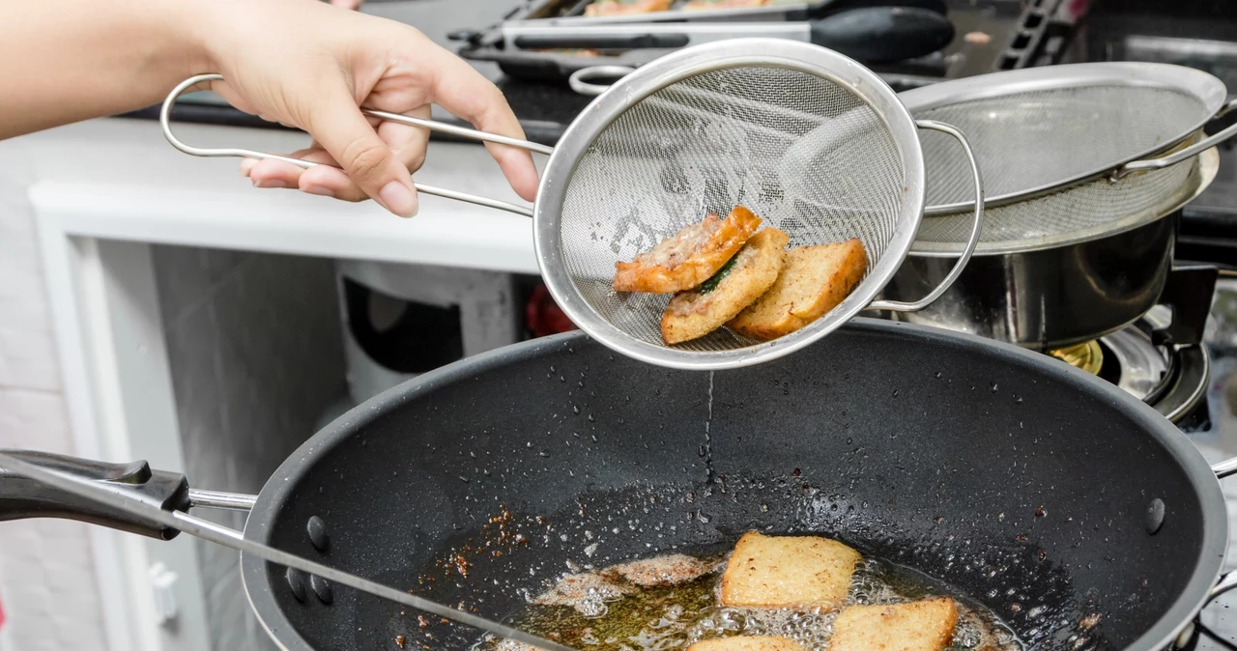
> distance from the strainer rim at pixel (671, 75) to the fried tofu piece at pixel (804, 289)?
Approximately 119 millimeters.
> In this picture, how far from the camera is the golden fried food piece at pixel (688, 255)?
About 784 millimeters.
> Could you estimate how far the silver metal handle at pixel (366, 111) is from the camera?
Close to 787 millimeters.
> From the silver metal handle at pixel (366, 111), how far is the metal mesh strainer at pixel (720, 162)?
They're about 180 millimeters apart.
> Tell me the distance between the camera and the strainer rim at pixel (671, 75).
The camera is 784 millimeters from the strainer rim at pixel (671, 75).
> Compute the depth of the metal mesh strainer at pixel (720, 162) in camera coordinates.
Depth: 841 millimeters.
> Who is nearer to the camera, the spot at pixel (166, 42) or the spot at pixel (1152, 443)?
Looks like the spot at pixel (1152, 443).
